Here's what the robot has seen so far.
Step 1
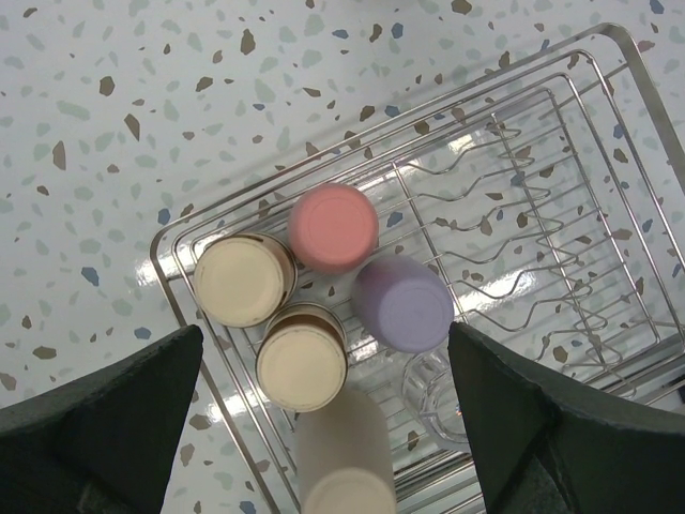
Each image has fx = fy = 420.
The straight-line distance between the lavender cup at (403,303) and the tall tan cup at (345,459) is four inches.
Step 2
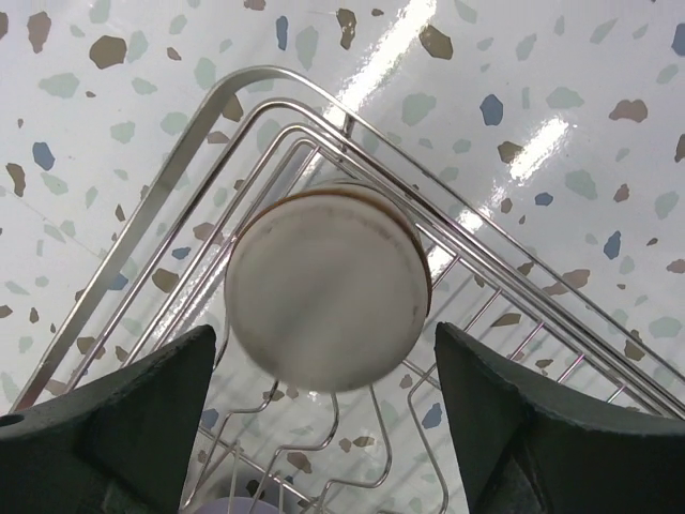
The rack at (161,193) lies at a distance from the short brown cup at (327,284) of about two inches.
